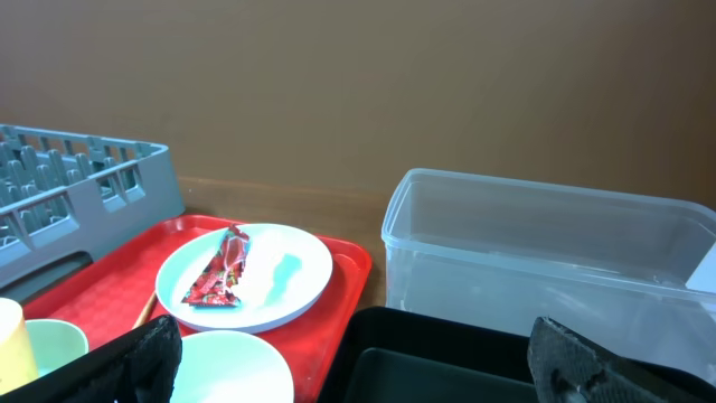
To centre the yellow cup at pixel (18, 368) in view, should the wrist camera pan left or right?
1) right
2) left
2
Which side, right or left, should the arm veer to deliberately nudge the yellow cup at pixel (18, 368)?
1) right
2) left
2
If a spotlight crossed the photo starting at the right edge, would it light the chopstick at pixel (150, 302) after or before lighting the centre?
1) after
2) before
1
A laser rangefinder at the camera fires one pulse that strikes both the yellow cup at pixel (18, 368) and the chopstick at pixel (150, 302). Does the reflection off the yellow cup at pixel (18, 368) come back later?
1) no
2) yes
1
